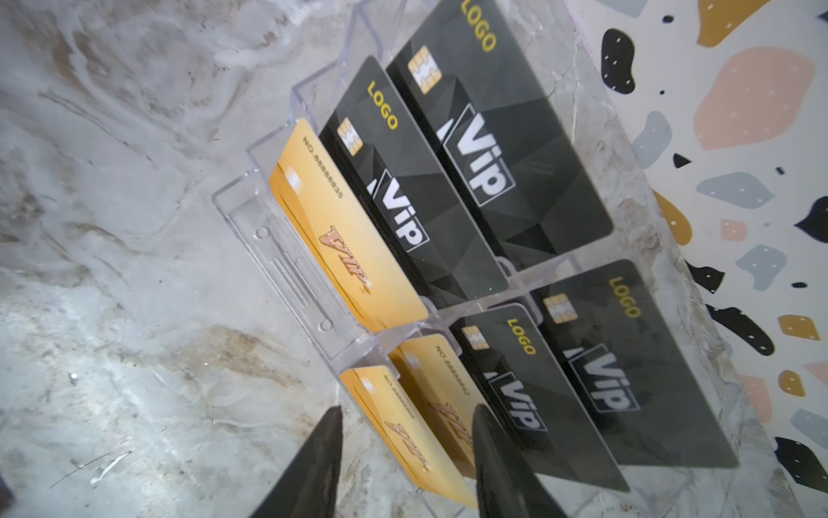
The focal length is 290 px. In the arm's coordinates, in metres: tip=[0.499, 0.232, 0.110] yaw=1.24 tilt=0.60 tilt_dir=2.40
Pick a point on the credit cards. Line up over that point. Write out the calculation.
Credit cards: pixel (484, 156)
Where the gripper would land: (382, 380)
Error right in the image ≈ 0.026 m
Error up in the image ≈ 0.083 m
Image right, in the arm's axes = (cos(yaw), sin(yaw)) = (cos(1.24), sin(1.24)) = (0.325, 0.946)
Image up, in the arm's axes = (-sin(yaw), cos(yaw)) = (-0.946, 0.325)
Move = error right × image right + error up × image up = 0.026 × (0.325, 0.946) + 0.083 × (-0.946, 0.325) = (-0.070, 0.052) m
New position = tip + move = (0.499, 0.232) + (-0.070, 0.052) = (0.429, 0.284) m
Distance to move = √((-0.070)² + 0.052²) = 0.087 m
Already lined up (within 0.02 m)? 0.087 ≥ 0.02, so no
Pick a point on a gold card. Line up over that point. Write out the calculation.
Gold card: pixel (406, 431)
Where the gripper would land: (382, 380)
Error right in the image ≈ 0.014 m
Error up in the image ≈ -0.027 m
Image right, in the arm's axes = (cos(yaw), sin(yaw)) = (cos(1.24), sin(1.24)) = (0.325, 0.946)
Image up, in the arm's axes = (-sin(yaw), cos(yaw)) = (-0.946, 0.325)
Move = error right × image right + error up × image up = 0.014 × (0.325, 0.946) + (-0.027) × (-0.946, 0.325) = (0.030, 0.004) m
New position = tip + move = (0.499, 0.232) + (0.030, 0.004) = (0.529, 0.236) m
Distance to move = √(0.030² + 0.004²) = 0.030 m
Already lined up (within 0.02 m)? 0.030 ≥ 0.02, so no
